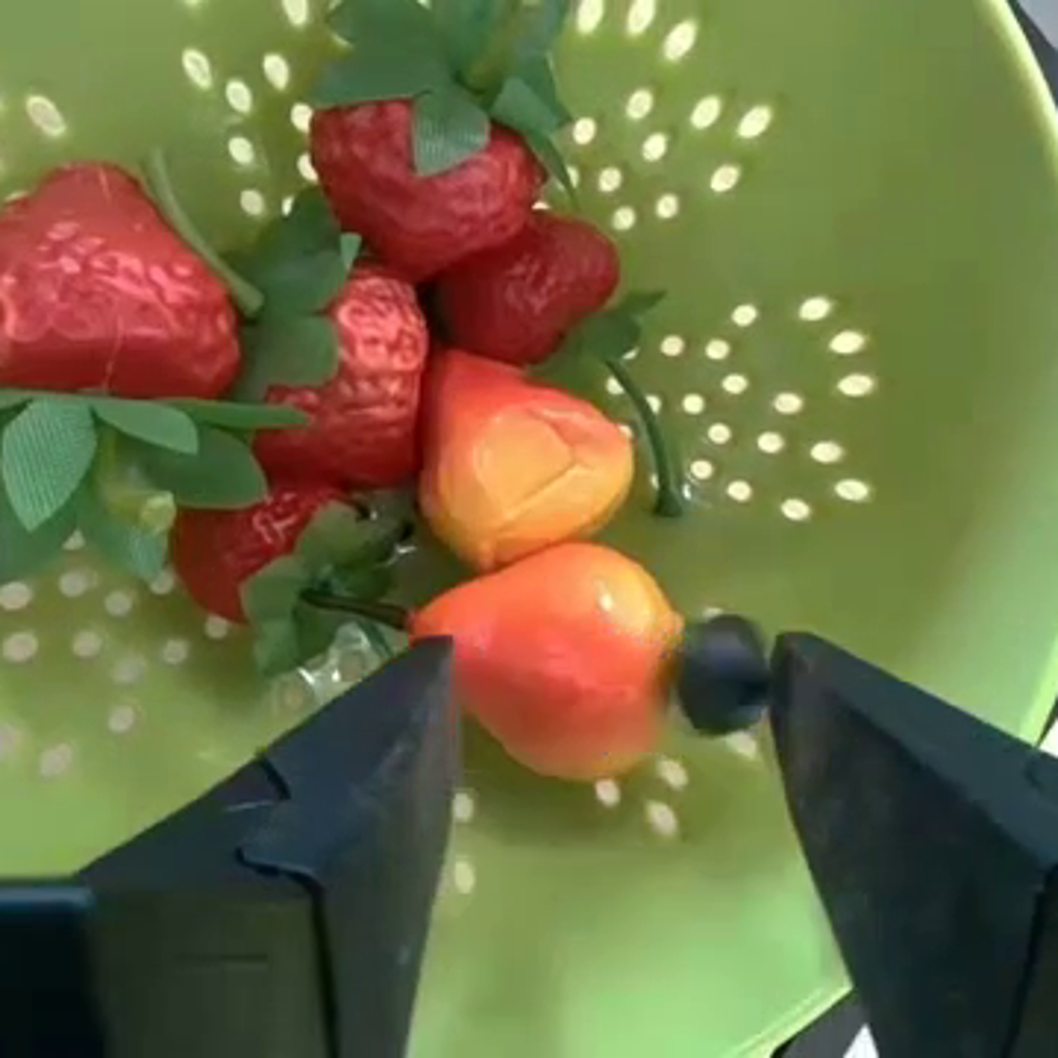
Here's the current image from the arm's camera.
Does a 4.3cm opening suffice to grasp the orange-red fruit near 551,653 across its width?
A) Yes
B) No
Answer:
A
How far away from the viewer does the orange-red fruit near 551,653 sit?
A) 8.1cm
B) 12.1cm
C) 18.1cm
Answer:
B
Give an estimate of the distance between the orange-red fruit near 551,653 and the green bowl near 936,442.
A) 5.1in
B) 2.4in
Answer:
B
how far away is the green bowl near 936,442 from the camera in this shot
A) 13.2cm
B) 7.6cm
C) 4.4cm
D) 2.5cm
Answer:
A
